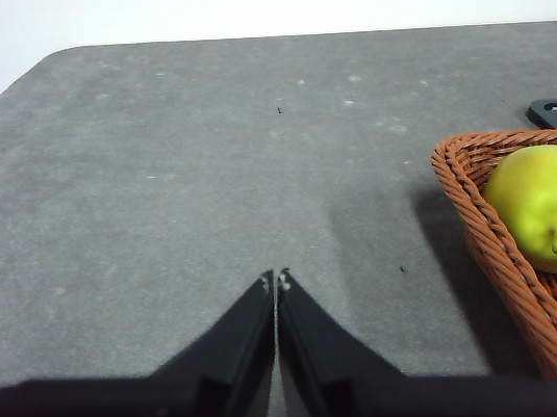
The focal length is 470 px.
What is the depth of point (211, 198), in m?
0.375
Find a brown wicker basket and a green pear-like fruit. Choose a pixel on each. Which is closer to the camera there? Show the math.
Brown wicker basket: at (555, 309), depth ≈ 18.7 cm
Green pear-like fruit: at (543, 189), depth ≈ 23.6 cm
Comparison: 18.7 < 23.6
Answer: brown wicker basket
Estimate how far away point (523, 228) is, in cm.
24.0
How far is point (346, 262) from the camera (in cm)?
30.7
